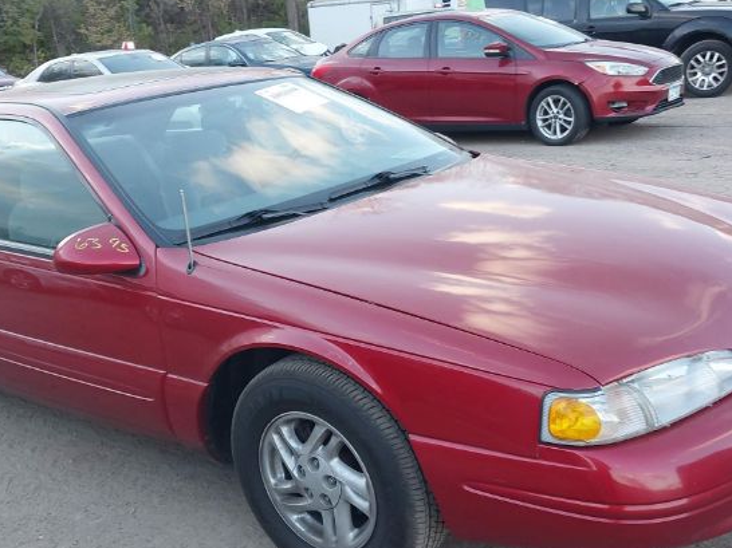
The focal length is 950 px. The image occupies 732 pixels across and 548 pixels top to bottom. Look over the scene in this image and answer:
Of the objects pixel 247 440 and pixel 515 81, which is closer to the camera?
pixel 247 440

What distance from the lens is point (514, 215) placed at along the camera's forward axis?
336 cm

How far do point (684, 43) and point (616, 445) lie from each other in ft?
40.0

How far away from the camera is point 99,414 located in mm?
3697

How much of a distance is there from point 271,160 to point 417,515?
5.35 ft

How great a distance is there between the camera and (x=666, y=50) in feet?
44.0

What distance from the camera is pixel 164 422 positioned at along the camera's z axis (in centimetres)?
343

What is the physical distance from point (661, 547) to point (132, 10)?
114 ft

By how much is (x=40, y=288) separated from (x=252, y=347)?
1.08 meters

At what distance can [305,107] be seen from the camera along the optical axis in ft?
13.8

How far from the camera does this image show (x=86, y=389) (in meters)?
3.64

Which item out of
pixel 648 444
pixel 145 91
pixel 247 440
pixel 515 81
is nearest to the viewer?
pixel 648 444

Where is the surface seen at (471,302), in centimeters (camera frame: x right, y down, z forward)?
(30, 8, 273)

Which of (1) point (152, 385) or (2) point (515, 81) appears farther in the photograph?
(2) point (515, 81)

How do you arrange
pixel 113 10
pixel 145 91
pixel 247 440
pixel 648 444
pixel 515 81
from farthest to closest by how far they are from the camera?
pixel 113 10 → pixel 515 81 → pixel 145 91 → pixel 247 440 → pixel 648 444

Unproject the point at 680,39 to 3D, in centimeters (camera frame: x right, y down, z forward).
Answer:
(430, -321, 1337)

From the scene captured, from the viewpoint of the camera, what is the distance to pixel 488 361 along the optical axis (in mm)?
2551

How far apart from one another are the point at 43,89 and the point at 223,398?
2019 mm

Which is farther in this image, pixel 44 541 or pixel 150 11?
pixel 150 11

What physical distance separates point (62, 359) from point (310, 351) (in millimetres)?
1307

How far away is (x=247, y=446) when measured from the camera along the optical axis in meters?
3.14

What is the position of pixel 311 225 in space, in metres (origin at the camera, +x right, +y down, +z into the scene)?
(-0.19, -0.17, 3.32)

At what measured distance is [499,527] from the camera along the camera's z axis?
2634mm
